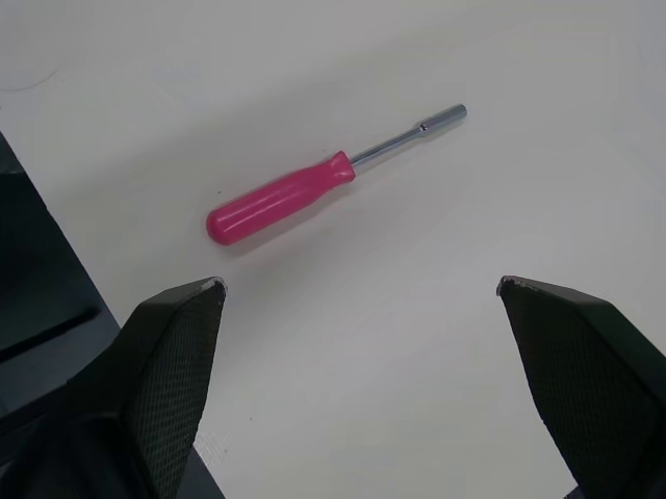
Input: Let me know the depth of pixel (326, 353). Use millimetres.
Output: 229
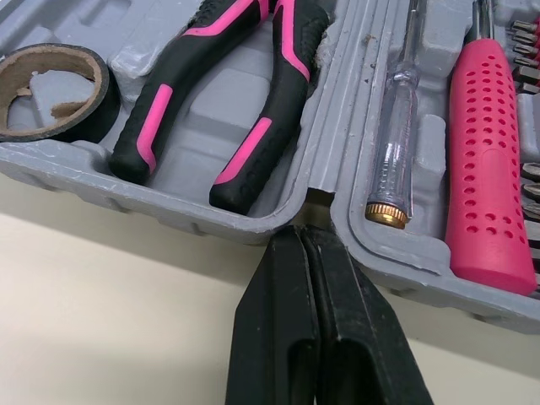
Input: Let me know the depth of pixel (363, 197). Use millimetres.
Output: 92
